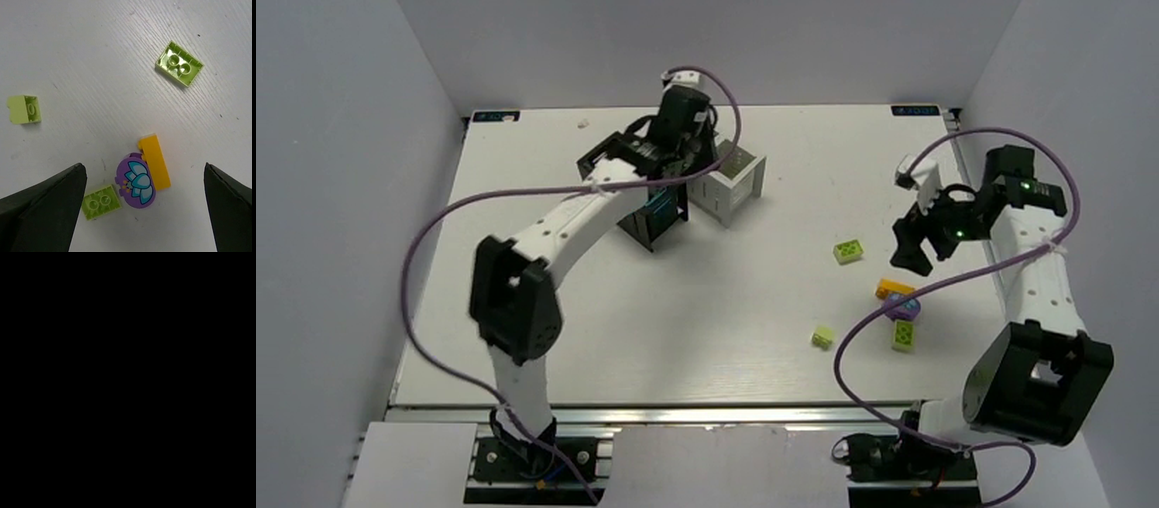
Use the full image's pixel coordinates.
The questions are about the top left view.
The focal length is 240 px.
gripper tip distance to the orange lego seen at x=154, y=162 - 127 mm
